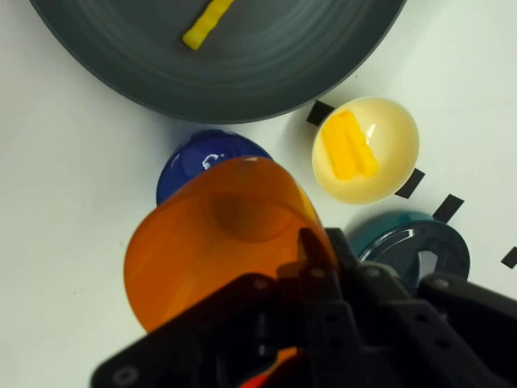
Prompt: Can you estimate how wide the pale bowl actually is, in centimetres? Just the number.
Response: 7.9

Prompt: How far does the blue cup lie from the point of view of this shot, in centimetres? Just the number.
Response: 24.0

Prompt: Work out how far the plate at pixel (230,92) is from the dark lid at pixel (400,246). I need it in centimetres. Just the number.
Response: 19.1

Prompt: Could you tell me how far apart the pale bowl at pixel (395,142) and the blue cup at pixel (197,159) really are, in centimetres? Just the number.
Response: 16.5

